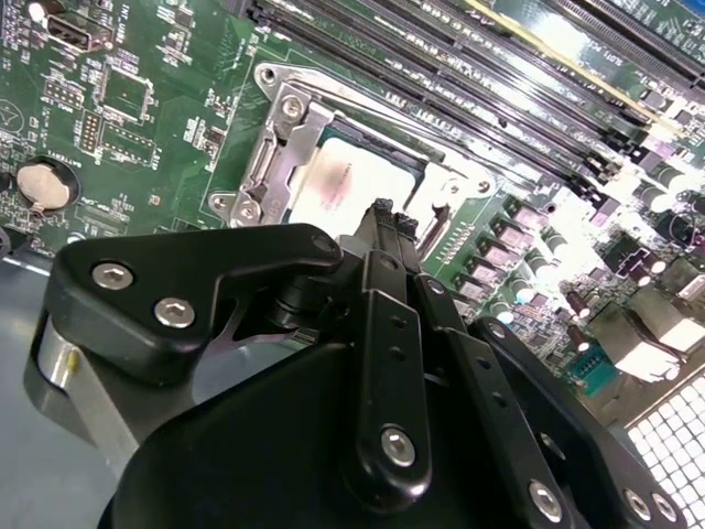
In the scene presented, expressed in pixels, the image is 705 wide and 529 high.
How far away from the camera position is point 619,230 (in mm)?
189

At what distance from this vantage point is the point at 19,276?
188mm

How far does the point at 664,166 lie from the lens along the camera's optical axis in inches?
6.83

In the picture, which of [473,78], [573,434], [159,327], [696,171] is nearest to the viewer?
[159,327]

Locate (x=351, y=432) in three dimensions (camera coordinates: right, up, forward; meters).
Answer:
(0.000, -0.025, 0.064)

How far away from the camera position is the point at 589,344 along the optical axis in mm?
222

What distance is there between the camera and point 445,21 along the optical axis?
14.5 centimetres

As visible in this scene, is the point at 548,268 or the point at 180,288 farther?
the point at 548,268

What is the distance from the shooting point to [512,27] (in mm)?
146

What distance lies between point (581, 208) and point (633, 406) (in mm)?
100

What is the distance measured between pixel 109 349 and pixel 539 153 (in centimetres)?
16.0

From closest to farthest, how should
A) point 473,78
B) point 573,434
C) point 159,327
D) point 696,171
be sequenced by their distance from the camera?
1. point 159,327
2. point 573,434
3. point 473,78
4. point 696,171

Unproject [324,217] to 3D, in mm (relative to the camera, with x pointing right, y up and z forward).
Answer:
(-11, 18, 178)

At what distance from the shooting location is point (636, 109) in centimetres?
15.6

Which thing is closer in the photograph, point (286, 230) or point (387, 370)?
point (387, 370)

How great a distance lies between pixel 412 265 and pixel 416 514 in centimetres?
7.9

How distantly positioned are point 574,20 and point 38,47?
0.185 meters

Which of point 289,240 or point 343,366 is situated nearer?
point 343,366

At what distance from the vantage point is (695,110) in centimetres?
16.2

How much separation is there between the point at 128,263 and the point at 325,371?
0.129ft

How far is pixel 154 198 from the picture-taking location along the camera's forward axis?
7.22 inches

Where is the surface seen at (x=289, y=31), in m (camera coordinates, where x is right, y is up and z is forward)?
(-0.021, 0.078, 0.147)

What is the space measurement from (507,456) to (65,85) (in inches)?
7.30
